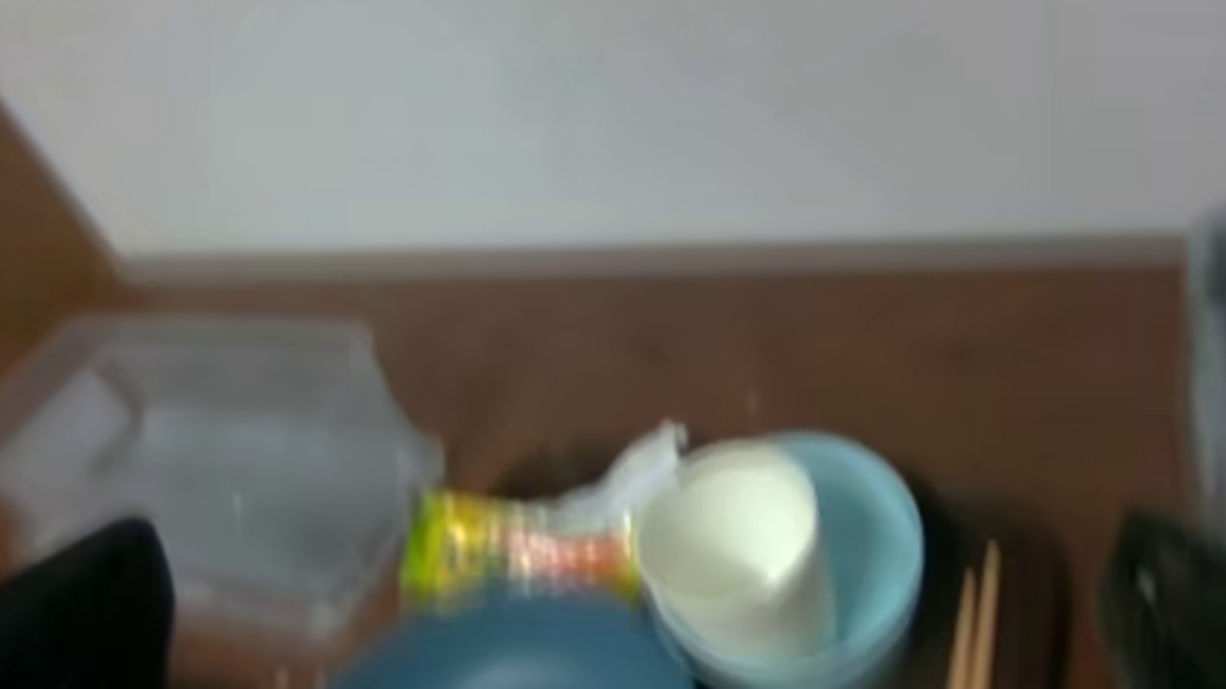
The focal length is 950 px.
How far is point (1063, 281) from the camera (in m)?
0.53
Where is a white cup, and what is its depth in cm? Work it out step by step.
Position in the image: (728, 538)
Edges: (711, 449), (747, 659)
Span in the image = sqrt((747 - 711)^2 + (659 - 449)^2) = 213 px
Actual span: about 8.2 cm
Depth = focal length * actual span / span in the image = 950 * 8.2 / 213 = 36.6 cm
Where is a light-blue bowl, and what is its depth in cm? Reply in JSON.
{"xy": [798, 687], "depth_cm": 38.7}
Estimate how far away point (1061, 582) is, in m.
0.40
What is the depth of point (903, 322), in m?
0.54
